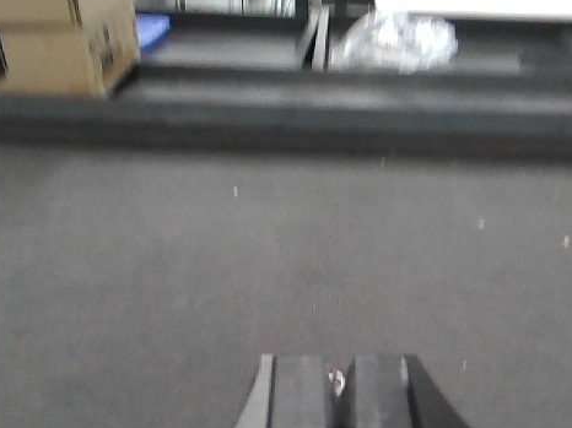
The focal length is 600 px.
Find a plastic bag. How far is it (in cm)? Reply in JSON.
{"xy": [405, 43], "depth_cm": 150.3}
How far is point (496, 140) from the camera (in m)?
0.84
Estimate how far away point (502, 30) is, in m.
1.75
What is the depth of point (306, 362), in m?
0.11
